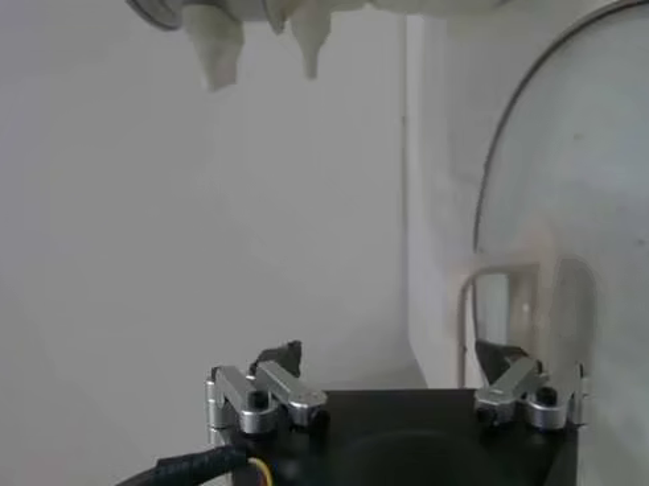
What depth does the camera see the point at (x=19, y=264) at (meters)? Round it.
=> Roughly 0.65 m.
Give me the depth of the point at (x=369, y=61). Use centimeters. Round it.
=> I'd say 57 cm.
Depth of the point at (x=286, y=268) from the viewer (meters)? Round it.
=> Its depth is about 0.65 m.
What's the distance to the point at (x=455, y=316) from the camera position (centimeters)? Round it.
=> Depth: 41 cm.
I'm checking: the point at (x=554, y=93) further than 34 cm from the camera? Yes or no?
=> no
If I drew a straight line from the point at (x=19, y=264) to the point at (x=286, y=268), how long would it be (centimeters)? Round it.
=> About 37 cm.
